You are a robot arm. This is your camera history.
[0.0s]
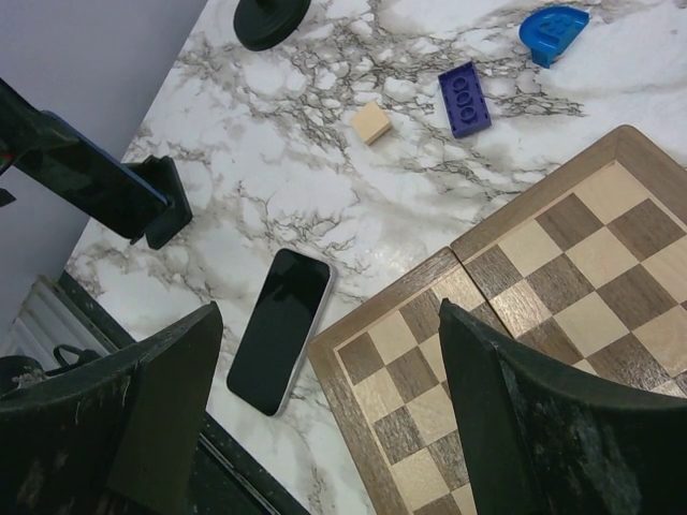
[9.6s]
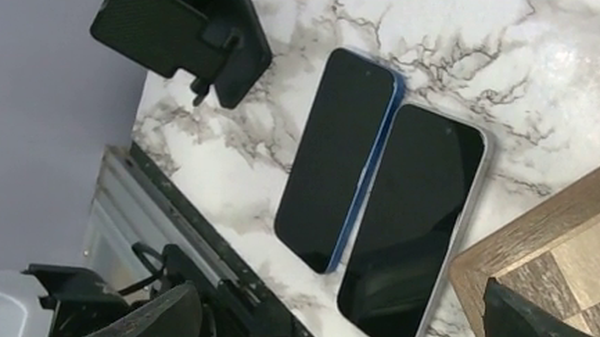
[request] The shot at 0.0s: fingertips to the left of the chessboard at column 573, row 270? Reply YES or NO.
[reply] YES
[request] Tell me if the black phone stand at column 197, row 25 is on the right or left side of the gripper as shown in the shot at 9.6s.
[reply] left
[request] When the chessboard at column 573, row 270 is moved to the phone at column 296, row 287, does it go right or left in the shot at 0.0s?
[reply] left
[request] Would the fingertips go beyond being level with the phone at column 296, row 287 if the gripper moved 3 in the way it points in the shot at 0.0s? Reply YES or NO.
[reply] NO
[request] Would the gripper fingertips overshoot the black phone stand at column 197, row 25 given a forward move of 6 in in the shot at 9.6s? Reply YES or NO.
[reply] NO
